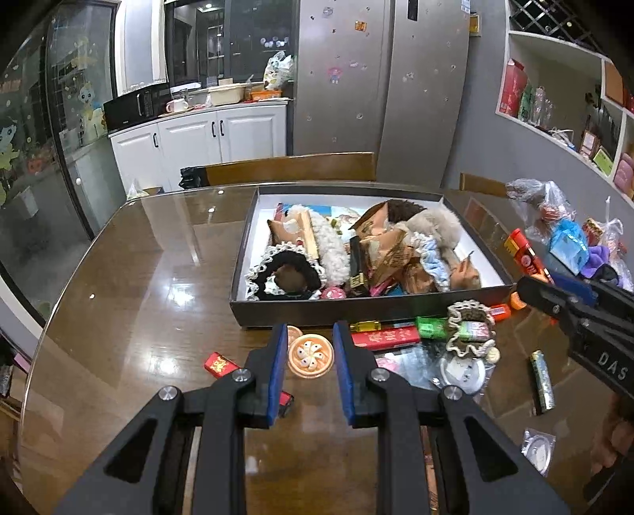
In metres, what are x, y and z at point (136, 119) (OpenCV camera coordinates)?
(-1.206, -1.002, 1.127)

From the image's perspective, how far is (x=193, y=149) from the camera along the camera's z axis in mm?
1388

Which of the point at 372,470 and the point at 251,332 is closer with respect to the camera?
the point at 372,470

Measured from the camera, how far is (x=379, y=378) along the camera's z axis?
73mm

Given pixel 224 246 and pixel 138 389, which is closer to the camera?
pixel 138 389

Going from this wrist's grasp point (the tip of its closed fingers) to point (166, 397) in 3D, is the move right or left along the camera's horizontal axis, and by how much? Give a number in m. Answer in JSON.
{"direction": "left", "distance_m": 0.046}

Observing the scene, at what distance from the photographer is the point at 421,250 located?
0.21 m

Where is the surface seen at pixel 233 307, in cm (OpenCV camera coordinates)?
(-6.5, 3.6, 19.7)

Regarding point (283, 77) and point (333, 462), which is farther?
point (283, 77)

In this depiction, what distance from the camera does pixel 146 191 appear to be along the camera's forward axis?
148.3 centimetres

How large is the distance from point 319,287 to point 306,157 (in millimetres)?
414

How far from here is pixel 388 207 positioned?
334mm

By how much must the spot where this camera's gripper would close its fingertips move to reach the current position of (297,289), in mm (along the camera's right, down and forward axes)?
(-13, -12, 99)

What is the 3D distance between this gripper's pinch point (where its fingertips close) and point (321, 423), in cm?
9.7

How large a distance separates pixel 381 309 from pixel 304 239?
4.13 inches

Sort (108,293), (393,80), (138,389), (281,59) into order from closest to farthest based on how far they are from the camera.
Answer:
(138,389), (108,293), (393,80), (281,59)

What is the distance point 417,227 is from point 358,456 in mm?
235

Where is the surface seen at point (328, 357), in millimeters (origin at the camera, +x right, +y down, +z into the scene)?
(9, 49, 122)

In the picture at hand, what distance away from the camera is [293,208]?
0.28 m

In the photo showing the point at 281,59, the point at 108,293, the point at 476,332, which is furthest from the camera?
the point at 281,59

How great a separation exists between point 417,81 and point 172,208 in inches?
49.05

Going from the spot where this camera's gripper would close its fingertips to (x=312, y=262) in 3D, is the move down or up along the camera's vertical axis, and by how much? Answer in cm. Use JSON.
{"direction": "up", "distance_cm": 3.7}

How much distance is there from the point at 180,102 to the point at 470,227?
1.81 m

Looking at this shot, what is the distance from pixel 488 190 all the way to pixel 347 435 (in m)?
0.76

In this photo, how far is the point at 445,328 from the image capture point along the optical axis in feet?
0.69

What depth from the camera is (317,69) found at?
849mm

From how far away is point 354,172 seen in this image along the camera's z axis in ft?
1.78
